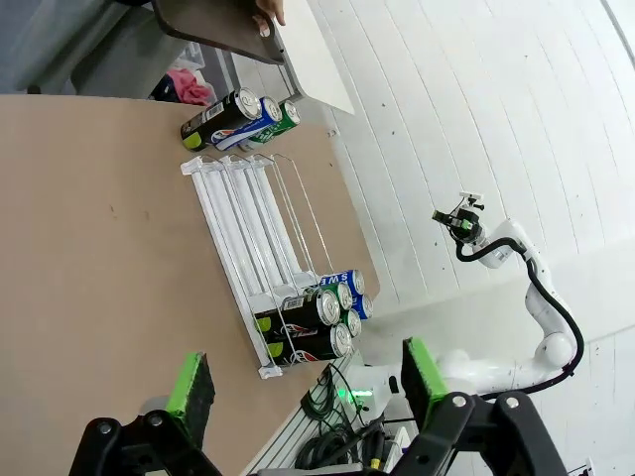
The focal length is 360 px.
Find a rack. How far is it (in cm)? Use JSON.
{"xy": [265, 273], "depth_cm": 60.7}
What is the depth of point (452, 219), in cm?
100.2
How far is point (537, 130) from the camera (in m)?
1.72
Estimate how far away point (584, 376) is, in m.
1.81
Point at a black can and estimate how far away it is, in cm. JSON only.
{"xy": [327, 342], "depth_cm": 52.6}
